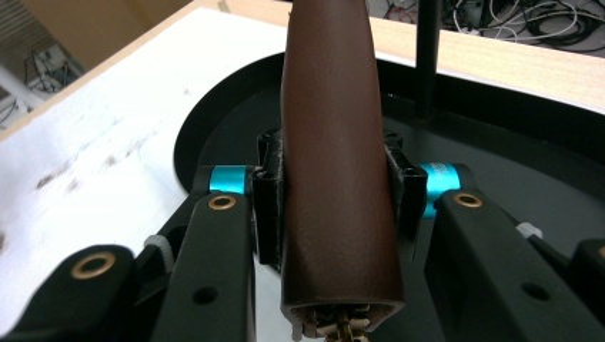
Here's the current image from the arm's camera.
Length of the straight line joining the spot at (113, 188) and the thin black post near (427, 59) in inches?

I get 10.2 in.

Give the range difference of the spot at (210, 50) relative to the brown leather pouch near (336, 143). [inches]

Roughly 10.8 in farther from the camera.

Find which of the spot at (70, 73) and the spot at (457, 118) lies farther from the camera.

The spot at (70, 73) is the farther one.

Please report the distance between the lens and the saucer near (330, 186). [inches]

I can't find the saucer in this picture.

